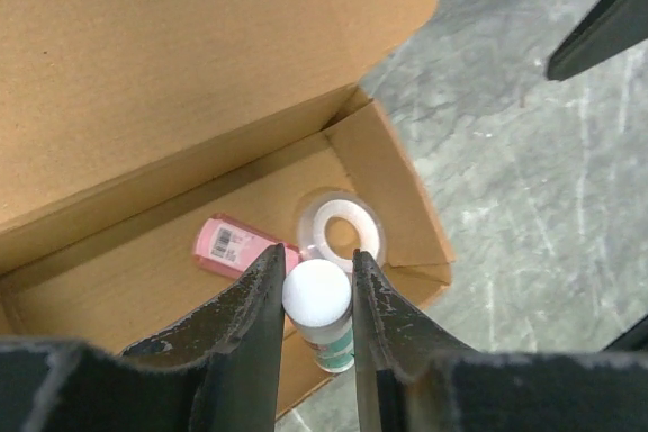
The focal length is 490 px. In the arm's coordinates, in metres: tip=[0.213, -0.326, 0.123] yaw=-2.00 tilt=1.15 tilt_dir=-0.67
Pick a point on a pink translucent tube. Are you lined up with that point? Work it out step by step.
Pink translucent tube: at (232, 242)
Spot straight below the gripper: (321, 258)
Error right in the image ≈ -0.004 m
Error up in the image ≈ 0.013 m
Image right, in the arm's axes = (cos(yaw), sin(yaw)) = (cos(-2.00), sin(-2.00)) = (-0.416, -0.909)
Image up, in the arm's axes = (-sin(yaw), cos(yaw)) = (0.909, -0.416)
Move = error right * image right + error up * image up = -0.004 * (-0.416, -0.909) + 0.013 * (0.909, -0.416) = (0.013, -0.002) m
Goal = tip + move = (0.213, -0.326) + (0.013, -0.002) = (0.226, -0.328) m
Distance to move = sqrt(0.013^2 + (-0.002)^2) = 0.013 m
Lined up (within 0.02 m)? 0.013 < 0.02, so yes
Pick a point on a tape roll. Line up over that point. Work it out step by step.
Tape roll: at (338, 204)
Spot straight below the gripper: (321, 258)
Error right in the image ≈ 0.052 m
Error up in the image ≈ 0.037 m
Image right, in the arm's axes = (cos(yaw), sin(yaw)) = (cos(-2.00), sin(-2.00)) = (-0.416, -0.909)
Image up, in the arm's axes = (-sin(yaw), cos(yaw)) = (0.909, -0.416)
Move = error right * image right + error up * image up = 0.052 * (-0.416, -0.909) + 0.037 * (0.909, -0.416) = (0.012, -0.063) m
Goal = tip + move = (0.213, -0.326) + (0.012, -0.063) = (0.225, -0.389) m
Distance to move = sqrt(0.012^2 + (-0.063)^2) = 0.064 m
Lined up before the move (within 0.02 m)? 0.064 >= 0.02, so no
